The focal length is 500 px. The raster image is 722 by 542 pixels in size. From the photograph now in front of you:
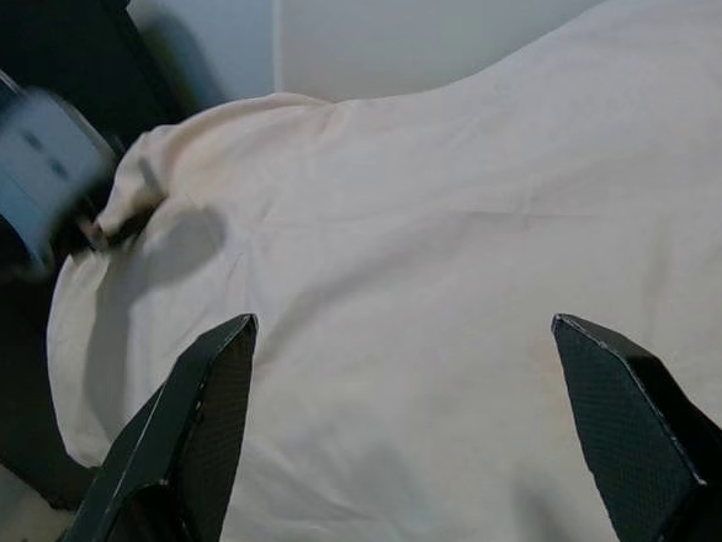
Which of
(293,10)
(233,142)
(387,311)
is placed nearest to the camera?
(387,311)

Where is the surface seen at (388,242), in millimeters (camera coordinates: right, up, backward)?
(15, 16, -271)

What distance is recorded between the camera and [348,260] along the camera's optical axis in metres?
0.28

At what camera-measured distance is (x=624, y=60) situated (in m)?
0.27

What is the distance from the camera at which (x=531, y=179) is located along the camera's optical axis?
249mm

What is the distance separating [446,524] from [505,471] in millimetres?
31

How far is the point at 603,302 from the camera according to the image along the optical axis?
0.20m

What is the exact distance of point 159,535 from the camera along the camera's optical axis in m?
0.07

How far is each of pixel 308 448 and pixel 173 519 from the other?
16.5 centimetres

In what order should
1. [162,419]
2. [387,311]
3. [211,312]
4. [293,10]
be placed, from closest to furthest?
[162,419]
[387,311]
[211,312]
[293,10]

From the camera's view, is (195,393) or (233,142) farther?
(233,142)

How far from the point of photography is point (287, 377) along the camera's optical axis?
0.25 m

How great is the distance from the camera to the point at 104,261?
35.9 centimetres

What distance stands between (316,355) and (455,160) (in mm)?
137

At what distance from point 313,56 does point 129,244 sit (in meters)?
0.25

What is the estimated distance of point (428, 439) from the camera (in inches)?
8.05

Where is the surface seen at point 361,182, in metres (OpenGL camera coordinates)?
(0.000, 0.056, -0.317)

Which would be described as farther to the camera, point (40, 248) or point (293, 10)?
point (293, 10)

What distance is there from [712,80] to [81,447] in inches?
16.09

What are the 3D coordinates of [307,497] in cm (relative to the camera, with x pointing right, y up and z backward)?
(-2.4, -10.1, -22.4)

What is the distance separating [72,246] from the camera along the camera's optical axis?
0.31 m

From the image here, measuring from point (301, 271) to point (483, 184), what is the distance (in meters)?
0.11

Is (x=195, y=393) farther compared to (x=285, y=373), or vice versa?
(x=285, y=373)
